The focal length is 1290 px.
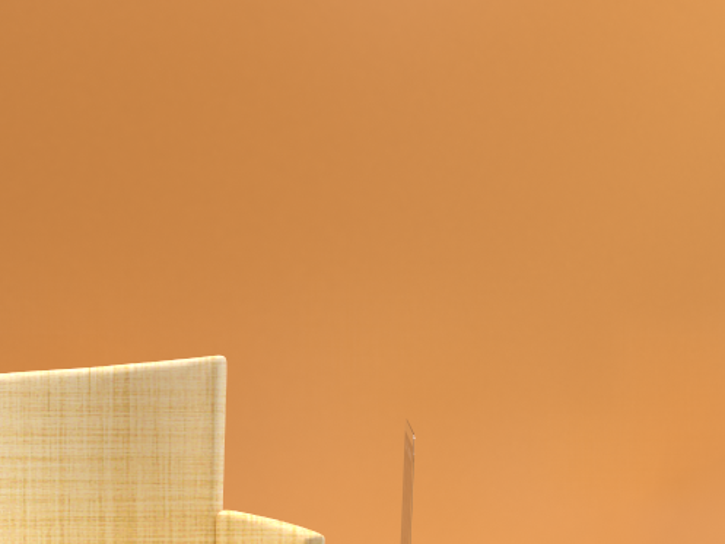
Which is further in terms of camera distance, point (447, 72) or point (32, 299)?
point (447, 72)

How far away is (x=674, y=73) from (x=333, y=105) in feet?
3.64

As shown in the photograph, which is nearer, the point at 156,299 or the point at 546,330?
the point at 156,299

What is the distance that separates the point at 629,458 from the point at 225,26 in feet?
5.82

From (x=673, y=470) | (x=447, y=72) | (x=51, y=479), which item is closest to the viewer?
(x=51, y=479)

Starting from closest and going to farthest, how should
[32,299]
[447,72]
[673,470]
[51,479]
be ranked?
[51,479] → [32,299] → [447,72] → [673,470]

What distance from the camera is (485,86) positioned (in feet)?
12.3

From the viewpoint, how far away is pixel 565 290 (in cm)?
387

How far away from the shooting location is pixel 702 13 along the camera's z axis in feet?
13.1

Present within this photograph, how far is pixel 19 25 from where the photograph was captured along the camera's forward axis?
3320 mm

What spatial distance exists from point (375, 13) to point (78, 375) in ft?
4.57

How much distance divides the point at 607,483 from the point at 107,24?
1.98 meters

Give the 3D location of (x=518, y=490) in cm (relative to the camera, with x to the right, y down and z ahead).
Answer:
(47, 66, 385)

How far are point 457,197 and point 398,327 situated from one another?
0.41 m

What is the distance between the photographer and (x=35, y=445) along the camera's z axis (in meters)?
2.74

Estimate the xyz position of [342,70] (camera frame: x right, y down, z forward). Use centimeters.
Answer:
(-5, -55, 361)

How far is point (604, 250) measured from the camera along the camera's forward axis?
12.8ft

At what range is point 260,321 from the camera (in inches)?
140

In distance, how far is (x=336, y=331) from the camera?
11.9ft

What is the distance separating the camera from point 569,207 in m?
3.87

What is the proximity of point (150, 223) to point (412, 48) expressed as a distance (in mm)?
881

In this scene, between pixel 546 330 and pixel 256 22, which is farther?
pixel 546 330

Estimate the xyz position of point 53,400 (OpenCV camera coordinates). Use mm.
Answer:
(-653, 274, 2782)
